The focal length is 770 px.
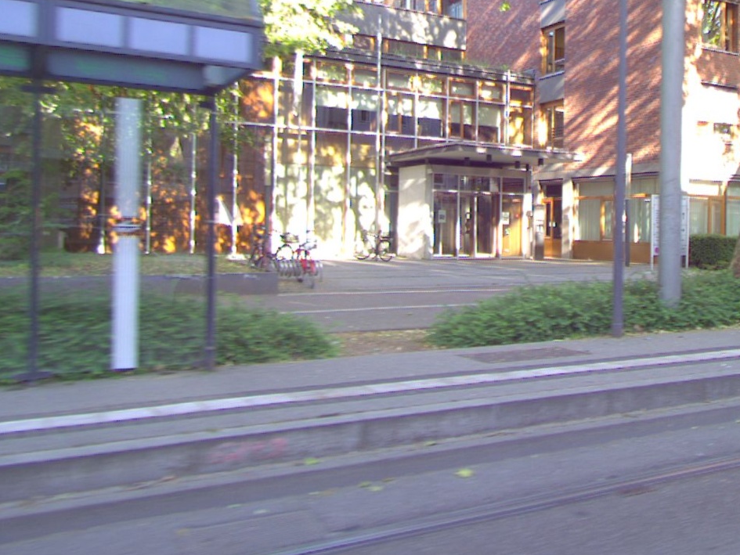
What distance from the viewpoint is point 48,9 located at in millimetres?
4767

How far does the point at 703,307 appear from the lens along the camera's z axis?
945 cm

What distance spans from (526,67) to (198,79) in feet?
88.6

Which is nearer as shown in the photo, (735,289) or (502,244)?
(735,289)

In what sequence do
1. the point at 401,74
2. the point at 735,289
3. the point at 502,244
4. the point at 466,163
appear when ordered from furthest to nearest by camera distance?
the point at 502,244, the point at 401,74, the point at 466,163, the point at 735,289

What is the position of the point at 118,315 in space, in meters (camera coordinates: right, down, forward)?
(-1.98, 0.28, 6.44)

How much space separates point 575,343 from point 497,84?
81.2 ft

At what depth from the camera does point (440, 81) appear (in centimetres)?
2965

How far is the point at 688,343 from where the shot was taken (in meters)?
7.67

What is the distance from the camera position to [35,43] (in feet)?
15.9

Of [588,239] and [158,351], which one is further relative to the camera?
[588,239]

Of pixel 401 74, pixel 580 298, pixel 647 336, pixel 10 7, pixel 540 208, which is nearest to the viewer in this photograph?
pixel 10 7

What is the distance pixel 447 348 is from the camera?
7646mm

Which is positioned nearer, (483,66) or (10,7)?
(10,7)

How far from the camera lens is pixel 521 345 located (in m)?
7.96

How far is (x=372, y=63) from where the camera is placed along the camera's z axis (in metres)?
28.4

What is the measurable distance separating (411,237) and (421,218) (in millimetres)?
1016

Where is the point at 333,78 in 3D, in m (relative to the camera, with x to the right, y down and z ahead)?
(-1.26, -6.93, 27.81)

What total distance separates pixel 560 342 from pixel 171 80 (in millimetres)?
4459

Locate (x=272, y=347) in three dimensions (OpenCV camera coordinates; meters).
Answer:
(-0.89, 0.62, 7.37)

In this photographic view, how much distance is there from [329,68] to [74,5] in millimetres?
23943

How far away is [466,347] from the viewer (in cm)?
780

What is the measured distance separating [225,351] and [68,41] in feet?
10.4
